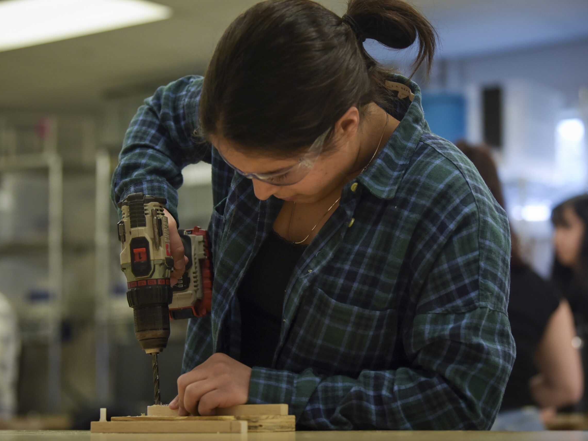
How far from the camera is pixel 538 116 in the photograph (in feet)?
17.4

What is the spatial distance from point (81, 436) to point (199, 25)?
4296 millimetres

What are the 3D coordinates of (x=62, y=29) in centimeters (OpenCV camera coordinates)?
(-149, -123, 500)

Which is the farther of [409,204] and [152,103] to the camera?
[152,103]

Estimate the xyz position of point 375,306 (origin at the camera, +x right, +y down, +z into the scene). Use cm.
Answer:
(12, 13, 117)

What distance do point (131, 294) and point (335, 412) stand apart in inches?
15.2

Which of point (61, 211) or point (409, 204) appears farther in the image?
point (61, 211)

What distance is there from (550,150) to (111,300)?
3.42m

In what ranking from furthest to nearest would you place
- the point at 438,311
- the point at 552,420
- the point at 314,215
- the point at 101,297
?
the point at 101,297 > the point at 552,420 > the point at 314,215 > the point at 438,311

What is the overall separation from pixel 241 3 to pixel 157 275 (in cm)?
368

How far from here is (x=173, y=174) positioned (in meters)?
1.52

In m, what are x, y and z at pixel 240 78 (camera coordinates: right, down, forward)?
(-0.07, -0.20, 1.08)

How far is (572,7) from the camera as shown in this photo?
4935 millimetres

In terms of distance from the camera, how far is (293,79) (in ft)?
3.55

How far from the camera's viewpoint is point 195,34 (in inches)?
204

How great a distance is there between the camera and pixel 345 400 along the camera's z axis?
1.10 metres

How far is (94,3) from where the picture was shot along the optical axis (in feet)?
14.9

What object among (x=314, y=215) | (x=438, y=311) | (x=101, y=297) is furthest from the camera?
(x=101, y=297)

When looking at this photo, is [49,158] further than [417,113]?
Yes

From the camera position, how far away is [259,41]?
3.55 feet

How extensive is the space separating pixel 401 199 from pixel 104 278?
5094 mm

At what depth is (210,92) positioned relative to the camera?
1128 mm

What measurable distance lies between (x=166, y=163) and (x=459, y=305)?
674 millimetres
